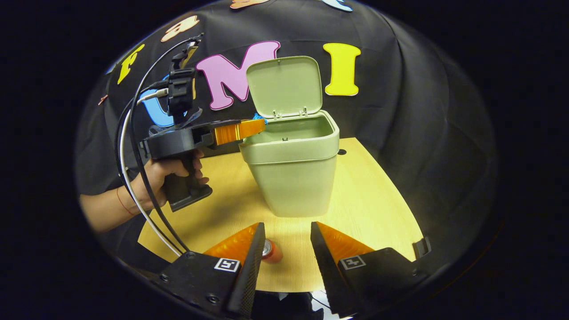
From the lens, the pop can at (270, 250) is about 8 inches away.
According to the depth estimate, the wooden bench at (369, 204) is 14 inches from the camera.
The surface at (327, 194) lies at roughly 12 inches from the camera.
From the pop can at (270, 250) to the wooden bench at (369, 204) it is 12 inches.
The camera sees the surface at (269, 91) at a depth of 13 inches.
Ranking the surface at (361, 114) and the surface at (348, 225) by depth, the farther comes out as the surface at (361, 114).
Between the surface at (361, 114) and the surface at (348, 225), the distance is 22 inches.
